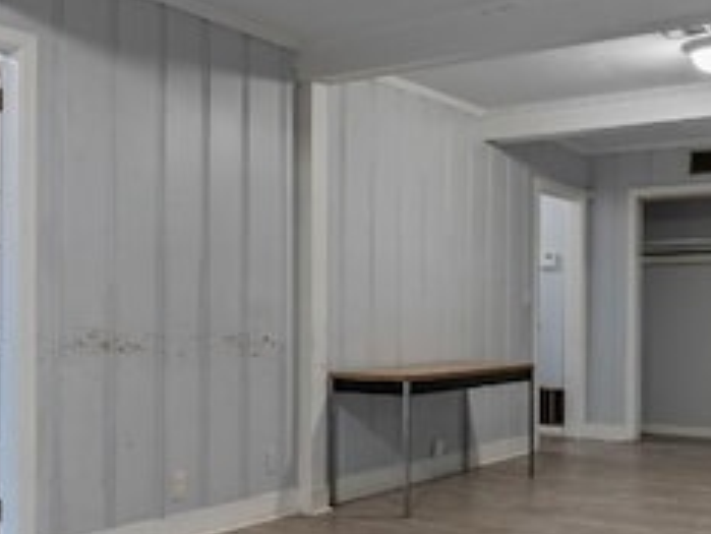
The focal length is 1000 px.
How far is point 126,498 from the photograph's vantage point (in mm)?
4226

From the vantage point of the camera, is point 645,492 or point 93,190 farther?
point 645,492

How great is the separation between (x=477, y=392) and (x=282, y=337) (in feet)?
6.97

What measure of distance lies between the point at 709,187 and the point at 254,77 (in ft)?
14.2

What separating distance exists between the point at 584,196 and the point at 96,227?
506 cm

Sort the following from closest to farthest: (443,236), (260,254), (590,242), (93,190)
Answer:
1. (93,190)
2. (260,254)
3. (443,236)
4. (590,242)

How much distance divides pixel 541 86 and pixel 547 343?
324 centimetres

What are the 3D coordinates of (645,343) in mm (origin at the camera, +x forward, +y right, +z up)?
(8686, 2527, -666)

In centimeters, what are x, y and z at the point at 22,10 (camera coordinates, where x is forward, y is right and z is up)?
(386, -128, 99)

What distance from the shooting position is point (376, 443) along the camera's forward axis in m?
5.73

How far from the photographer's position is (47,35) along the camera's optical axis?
3.95 meters

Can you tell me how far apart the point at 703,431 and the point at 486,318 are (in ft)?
8.57

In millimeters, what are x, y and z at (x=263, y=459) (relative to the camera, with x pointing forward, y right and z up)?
(4947, -455, -955)

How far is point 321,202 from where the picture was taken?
5.24m

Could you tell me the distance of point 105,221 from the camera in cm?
416

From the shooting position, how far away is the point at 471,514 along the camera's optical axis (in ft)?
17.0

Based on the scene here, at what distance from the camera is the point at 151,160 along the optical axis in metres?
4.38

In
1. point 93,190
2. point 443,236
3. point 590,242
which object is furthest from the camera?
point 590,242

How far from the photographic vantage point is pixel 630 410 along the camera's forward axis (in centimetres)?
812

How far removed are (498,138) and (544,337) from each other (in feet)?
8.40

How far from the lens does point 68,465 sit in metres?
4.00

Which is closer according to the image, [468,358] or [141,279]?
[141,279]

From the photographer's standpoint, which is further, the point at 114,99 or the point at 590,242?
the point at 590,242
